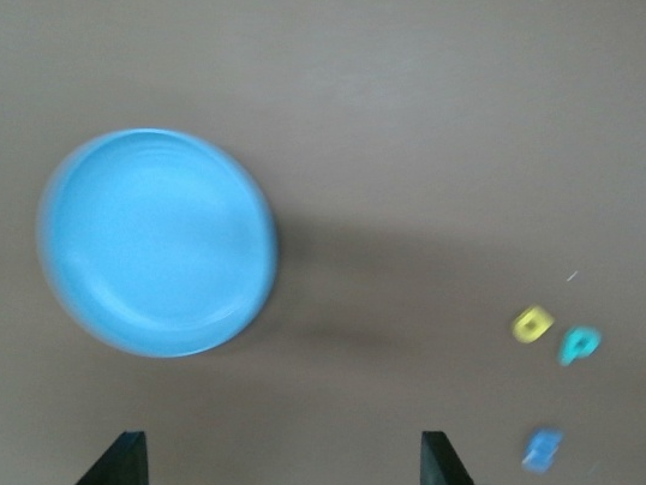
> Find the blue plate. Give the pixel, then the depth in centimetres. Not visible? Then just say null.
(156,243), 40.7cm
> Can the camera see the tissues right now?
No
